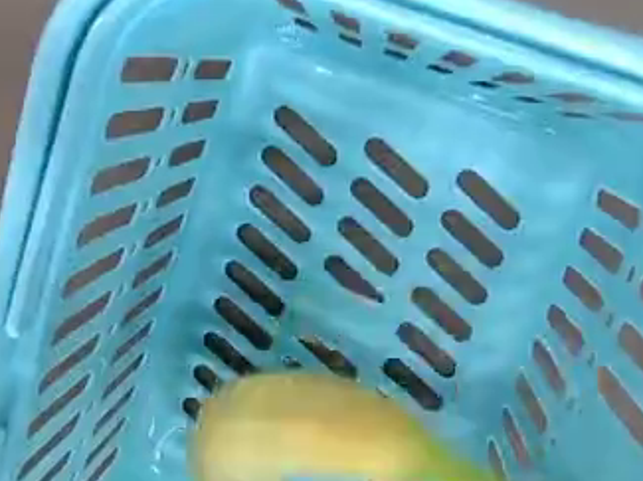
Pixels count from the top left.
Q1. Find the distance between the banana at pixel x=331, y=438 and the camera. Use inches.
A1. around 11.2 in

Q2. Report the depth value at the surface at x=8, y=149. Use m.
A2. around 0.345 m

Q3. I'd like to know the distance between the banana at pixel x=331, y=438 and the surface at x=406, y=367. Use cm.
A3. around 7.7 cm

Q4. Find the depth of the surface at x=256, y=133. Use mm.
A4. around 331 mm

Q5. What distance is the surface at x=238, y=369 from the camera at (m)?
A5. around 0.358 m

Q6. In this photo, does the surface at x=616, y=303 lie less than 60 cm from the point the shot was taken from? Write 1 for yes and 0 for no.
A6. 1

